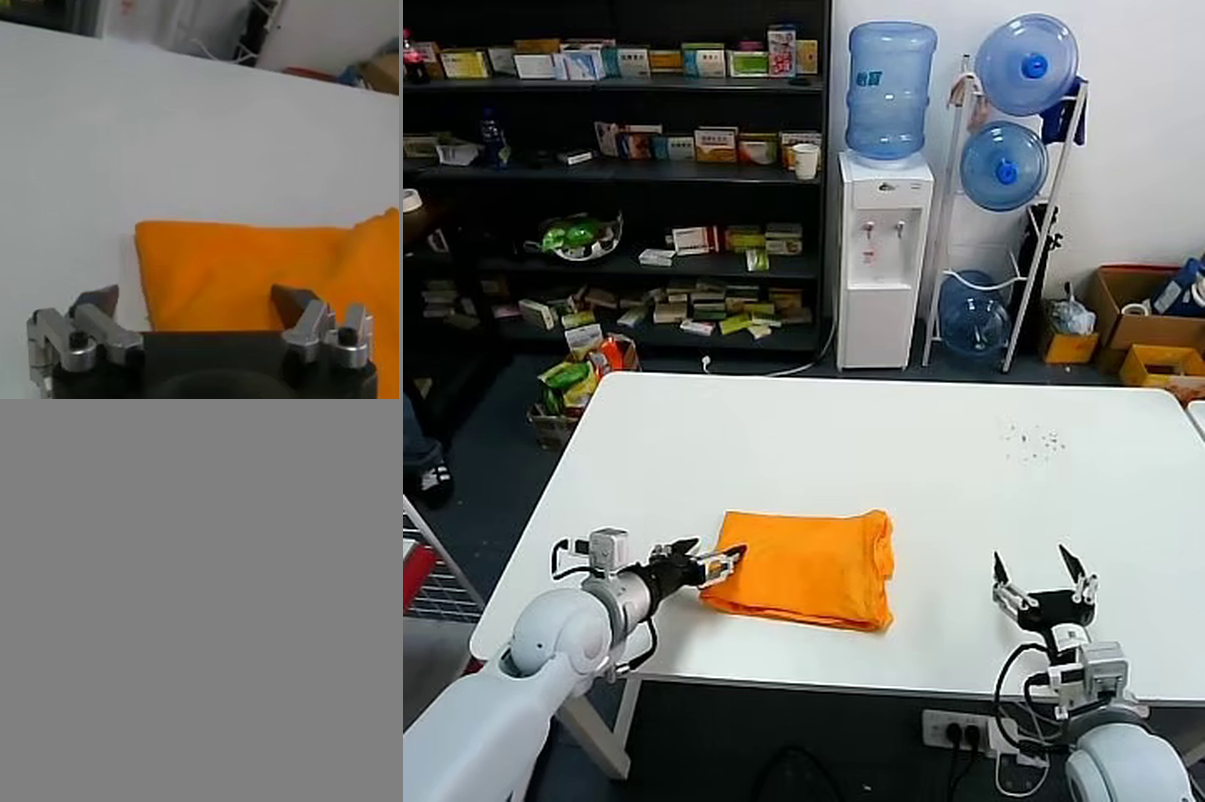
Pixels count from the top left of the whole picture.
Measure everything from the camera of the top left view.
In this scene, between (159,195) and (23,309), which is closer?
(23,309)

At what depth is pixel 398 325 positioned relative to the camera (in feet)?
0.871

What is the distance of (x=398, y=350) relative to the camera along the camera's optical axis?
25.3 centimetres

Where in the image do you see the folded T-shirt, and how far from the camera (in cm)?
(339,288), 27.8 cm

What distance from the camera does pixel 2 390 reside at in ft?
0.607

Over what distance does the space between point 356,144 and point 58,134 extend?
37.8 centimetres

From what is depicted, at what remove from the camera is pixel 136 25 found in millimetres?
1459

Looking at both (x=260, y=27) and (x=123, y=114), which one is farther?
(x=260, y=27)

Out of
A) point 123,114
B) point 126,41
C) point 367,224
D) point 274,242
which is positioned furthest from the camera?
point 126,41

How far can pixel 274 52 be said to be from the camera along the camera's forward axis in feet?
7.129

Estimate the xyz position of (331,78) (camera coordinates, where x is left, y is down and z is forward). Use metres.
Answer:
(-0.758, -0.696, 2.374)

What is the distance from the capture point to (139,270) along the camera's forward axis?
262 mm

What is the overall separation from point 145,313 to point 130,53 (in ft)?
1.275

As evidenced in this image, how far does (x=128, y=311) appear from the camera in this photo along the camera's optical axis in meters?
0.239

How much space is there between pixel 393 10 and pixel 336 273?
2.443m

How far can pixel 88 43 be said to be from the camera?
50.8cm

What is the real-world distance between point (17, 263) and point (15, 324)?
41mm

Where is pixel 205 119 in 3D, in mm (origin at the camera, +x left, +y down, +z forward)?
(-6, -89, 454)
